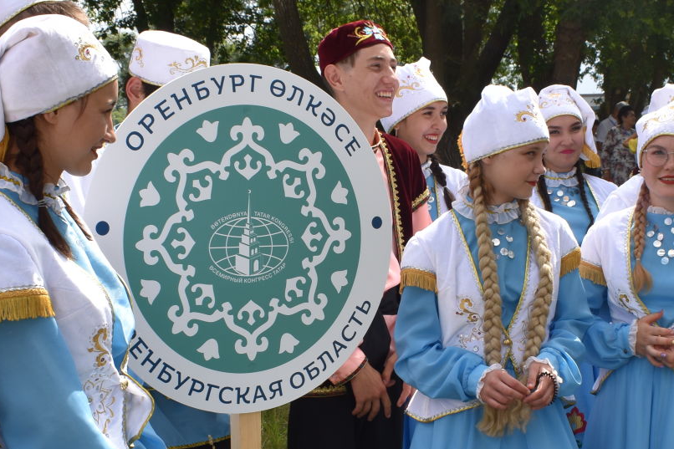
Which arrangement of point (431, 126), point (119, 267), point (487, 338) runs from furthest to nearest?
point (431, 126), point (487, 338), point (119, 267)

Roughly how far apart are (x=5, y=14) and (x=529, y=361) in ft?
5.47

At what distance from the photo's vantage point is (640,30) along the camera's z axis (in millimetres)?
12444

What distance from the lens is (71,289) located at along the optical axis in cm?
221

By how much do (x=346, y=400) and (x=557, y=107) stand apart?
190cm

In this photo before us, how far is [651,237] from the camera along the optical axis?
3.66 m

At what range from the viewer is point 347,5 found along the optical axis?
18942 millimetres

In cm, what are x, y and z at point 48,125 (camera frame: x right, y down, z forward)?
(-55, -19, 229)

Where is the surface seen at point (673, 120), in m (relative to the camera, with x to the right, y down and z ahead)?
(1.06, -0.33, 3.65)

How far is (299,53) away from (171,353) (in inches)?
409

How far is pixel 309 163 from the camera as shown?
9.15 feet

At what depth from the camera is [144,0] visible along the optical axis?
58.9ft

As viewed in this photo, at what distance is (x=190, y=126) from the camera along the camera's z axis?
2.68m

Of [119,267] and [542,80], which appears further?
[542,80]

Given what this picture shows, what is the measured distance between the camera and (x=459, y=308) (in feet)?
10.8

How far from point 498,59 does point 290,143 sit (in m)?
12.6

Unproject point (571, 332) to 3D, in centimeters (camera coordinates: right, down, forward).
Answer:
(67, 31, 329)

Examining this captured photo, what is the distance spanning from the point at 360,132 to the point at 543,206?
6.48ft

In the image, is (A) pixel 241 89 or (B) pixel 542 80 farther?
(B) pixel 542 80

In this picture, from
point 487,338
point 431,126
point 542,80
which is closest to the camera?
point 487,338

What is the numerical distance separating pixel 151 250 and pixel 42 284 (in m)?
0.53

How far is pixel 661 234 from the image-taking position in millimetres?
3648

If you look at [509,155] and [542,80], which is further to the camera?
[542,80]
